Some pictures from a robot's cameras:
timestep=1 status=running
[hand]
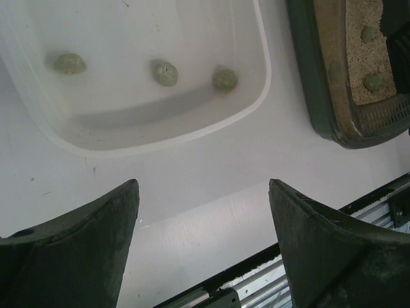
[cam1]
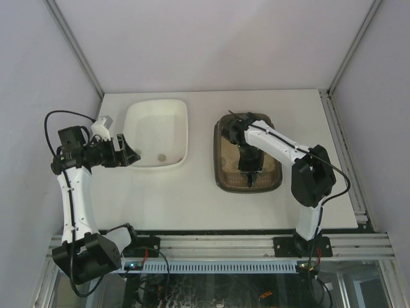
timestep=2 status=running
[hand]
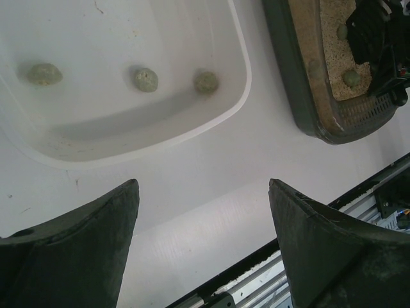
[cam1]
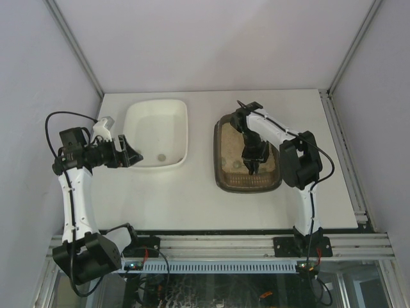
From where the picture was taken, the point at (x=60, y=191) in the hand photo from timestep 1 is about 29.4 cm away.
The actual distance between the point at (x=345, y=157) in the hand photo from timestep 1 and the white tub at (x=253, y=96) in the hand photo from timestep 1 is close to 28.8 cm.
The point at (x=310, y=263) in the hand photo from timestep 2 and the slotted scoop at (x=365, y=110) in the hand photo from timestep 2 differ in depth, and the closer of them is the point at (x=310, y=263) in the hand photo from timestep 2.
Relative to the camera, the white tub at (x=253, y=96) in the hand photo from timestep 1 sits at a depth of 32.3 cm.
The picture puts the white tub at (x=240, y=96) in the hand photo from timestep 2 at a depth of 31.6 cm.
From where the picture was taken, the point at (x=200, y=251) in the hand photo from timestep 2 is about 37.0 cm away.
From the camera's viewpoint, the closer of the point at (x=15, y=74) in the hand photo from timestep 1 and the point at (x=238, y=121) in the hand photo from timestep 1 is the point at (x=15, y=74) in the hand photo from timestep 1.
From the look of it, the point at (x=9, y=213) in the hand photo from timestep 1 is 27.4 cm from the camera.
